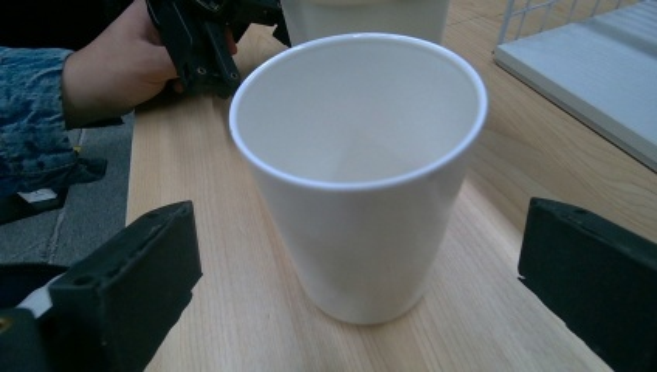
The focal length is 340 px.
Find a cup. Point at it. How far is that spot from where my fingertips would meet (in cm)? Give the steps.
Where the fingertips would meet: at (354, 205), depth: about 11.2 cm
Cup: at (358, 110), depth: about 14.4 cm
Forward = object depth - fingertip depth = 14.4 - 11.2 = 3.2 cm
Right of the fingertips: about 0.4 cm
Down from the fingertips: about -3.9 cm
Distance = sqrt(forward^2 + right^2 + down^2) = sqrt(3.2^2 + 0.4^2 + (-3.9)^2) = 5.1 cm
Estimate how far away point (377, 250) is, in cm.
10.8
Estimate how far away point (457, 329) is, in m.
0.148
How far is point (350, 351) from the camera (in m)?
0.147
